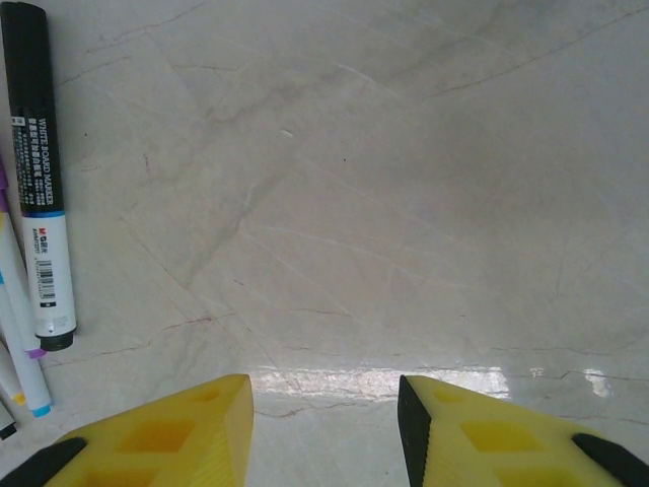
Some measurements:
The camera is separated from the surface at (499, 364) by 6 inches.
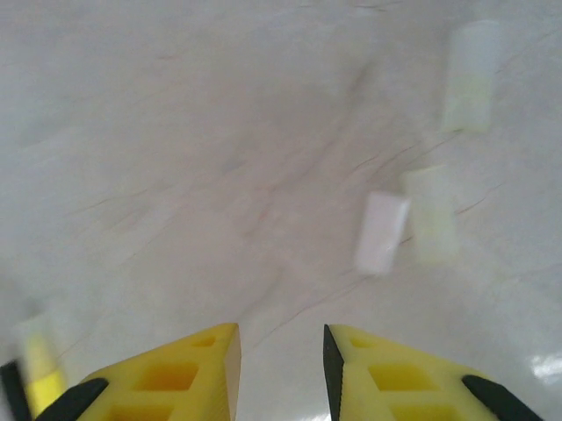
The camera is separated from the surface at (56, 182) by 8 inches.
